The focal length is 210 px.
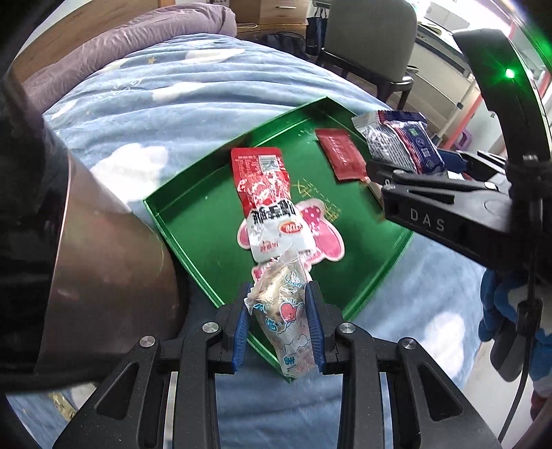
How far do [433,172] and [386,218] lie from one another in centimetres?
7.2

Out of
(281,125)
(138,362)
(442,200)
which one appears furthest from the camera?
(281,125)

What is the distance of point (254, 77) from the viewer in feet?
1.083

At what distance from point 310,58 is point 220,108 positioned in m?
1.401

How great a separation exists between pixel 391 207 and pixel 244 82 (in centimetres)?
34.9

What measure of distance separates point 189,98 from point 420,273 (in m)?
0.432

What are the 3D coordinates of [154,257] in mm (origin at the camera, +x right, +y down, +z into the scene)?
(-88, 18, 134)

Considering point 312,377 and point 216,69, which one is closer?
point 312,377

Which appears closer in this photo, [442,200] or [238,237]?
[442,200]

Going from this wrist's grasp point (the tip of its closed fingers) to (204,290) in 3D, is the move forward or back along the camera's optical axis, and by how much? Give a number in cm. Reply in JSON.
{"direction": "forward", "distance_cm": 2.6}

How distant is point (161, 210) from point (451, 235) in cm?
25.0

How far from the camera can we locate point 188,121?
25.9 cm

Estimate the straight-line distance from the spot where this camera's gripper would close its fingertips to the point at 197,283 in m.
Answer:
0.070

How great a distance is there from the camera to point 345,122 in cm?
28.2

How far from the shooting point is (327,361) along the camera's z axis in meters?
0.061

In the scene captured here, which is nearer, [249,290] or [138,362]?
[138,362]

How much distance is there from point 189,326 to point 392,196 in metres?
0.194

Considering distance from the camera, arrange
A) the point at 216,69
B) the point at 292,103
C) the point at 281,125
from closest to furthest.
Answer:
the point at 281,125, the point at 292,103, the point at 216,69

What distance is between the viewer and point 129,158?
0.755 ft

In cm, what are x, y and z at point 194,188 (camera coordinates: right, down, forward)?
(-9.5, -5.0, 22.6)

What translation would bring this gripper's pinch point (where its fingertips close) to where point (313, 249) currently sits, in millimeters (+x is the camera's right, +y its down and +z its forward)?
(35, -19, 71)

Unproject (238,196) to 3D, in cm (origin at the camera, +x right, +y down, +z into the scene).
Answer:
(-4.2, -4.0, 22.7)

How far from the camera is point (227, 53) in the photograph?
39.8cm

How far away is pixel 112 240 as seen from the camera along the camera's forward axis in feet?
0.269

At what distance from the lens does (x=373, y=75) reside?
2.129ft

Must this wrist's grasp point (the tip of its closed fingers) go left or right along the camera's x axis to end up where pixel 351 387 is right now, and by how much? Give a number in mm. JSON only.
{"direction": "right", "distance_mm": 22}

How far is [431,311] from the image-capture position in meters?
0.186
